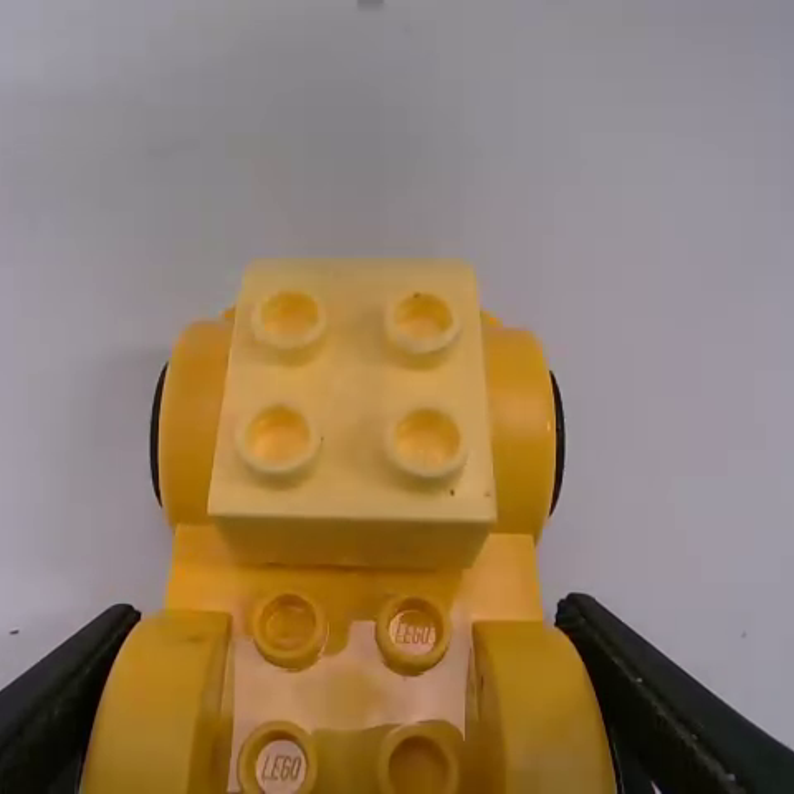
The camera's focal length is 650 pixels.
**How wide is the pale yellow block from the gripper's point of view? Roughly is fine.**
0.03 m

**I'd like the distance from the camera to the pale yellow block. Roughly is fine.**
0.08 m

